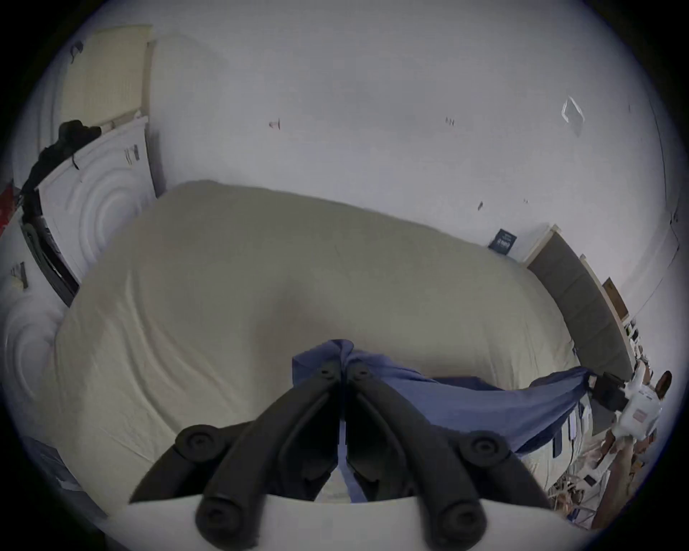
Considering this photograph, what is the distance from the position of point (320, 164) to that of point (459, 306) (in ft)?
2.375

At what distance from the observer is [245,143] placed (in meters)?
0.653

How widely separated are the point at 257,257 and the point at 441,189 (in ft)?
2.603

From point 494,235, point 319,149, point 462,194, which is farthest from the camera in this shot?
point 494,235

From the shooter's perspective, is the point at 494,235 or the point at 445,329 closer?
the point at 445,329

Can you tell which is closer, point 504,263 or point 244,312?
point 244,312

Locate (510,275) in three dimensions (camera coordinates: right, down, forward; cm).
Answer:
(83.7, -0.4, 80.6)

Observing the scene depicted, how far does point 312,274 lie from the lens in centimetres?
49.9

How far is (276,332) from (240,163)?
75.4 centimetres

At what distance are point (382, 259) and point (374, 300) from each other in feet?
0.546

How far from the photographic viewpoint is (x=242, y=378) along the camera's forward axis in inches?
11.65

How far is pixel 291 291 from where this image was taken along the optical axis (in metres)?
0.449

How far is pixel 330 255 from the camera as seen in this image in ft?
1.848

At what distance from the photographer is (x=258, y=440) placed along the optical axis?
4.6 centimetres

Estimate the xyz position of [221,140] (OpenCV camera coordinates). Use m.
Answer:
(-0.520, -0.572, 0.627)

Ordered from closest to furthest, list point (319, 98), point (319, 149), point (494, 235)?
point (319, 98) → point (319, 149) → point (494, 235)

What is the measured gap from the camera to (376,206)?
0.865m

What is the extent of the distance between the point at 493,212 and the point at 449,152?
42.1cm

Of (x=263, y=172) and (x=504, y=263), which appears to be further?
(x=504, y=263)

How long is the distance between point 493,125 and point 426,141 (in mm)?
329

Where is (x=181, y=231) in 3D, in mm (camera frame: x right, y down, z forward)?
(-497, -138, 478)

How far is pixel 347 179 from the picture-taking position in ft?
2.563

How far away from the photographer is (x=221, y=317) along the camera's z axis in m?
0.358
